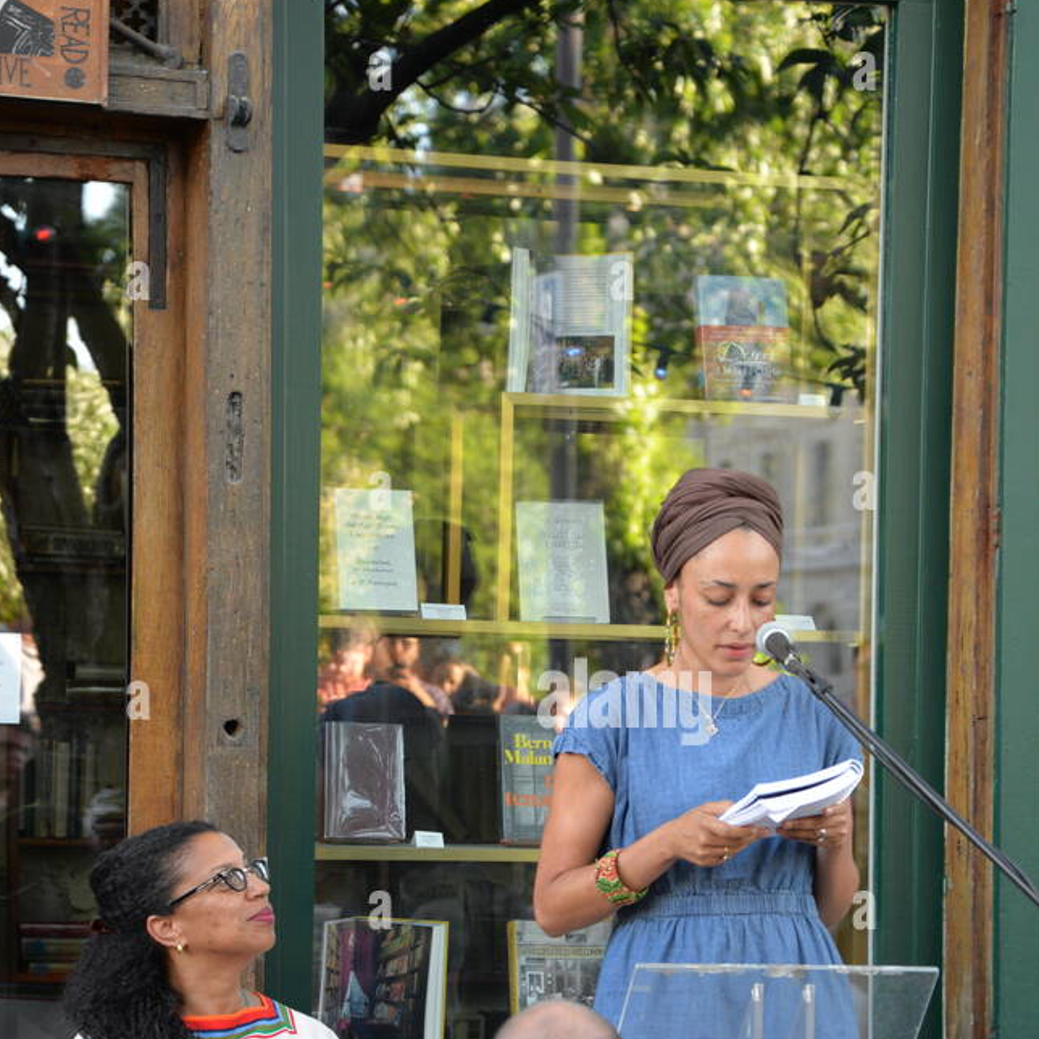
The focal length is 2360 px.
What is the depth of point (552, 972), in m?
5.090
